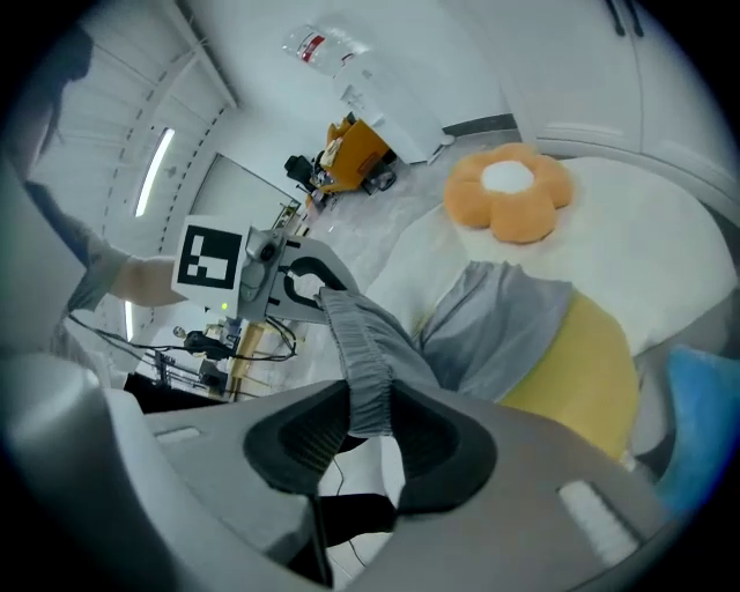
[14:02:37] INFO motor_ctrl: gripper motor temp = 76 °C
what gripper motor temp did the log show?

the log shows the gripper motor at 76 °c.

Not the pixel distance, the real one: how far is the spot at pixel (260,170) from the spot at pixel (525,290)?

3.96 m

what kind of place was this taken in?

it's an indoor room with white walls, white cabinets and a grey floor.

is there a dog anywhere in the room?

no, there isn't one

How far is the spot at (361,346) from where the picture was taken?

0.12 m

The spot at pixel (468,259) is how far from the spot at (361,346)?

0.34 m

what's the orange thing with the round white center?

it's a plush flower-shaped cushion.

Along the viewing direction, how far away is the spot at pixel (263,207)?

2.88 m

